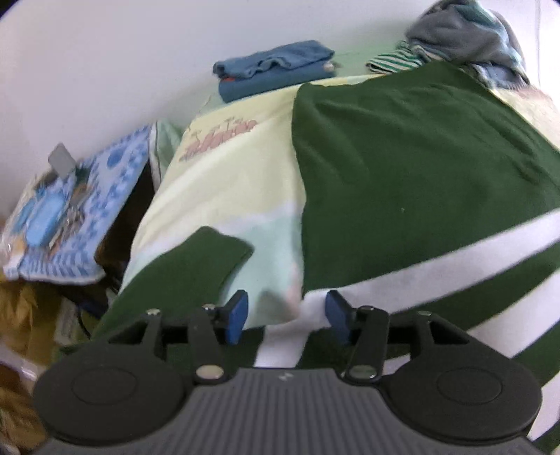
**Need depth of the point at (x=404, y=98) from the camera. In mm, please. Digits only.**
320

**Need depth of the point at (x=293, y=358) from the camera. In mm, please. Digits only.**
146

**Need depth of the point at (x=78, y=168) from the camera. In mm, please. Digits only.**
517

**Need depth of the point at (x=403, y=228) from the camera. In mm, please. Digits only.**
185

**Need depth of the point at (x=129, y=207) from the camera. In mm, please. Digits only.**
475

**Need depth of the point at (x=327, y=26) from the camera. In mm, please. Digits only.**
500

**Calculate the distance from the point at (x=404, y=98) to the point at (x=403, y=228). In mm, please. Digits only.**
252

